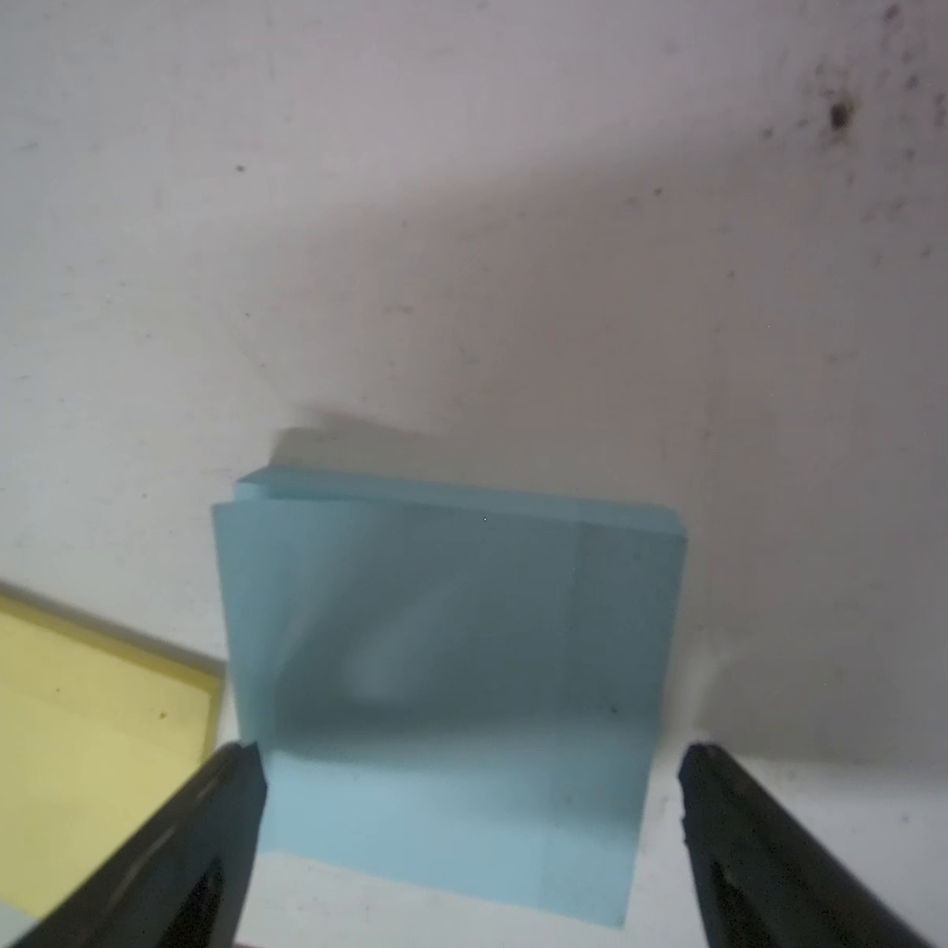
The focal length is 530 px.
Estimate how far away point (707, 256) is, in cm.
8.3
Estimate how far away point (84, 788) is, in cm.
12.9
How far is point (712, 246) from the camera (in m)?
0.083
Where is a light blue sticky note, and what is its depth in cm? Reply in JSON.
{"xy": [498, 709], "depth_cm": 9.7}
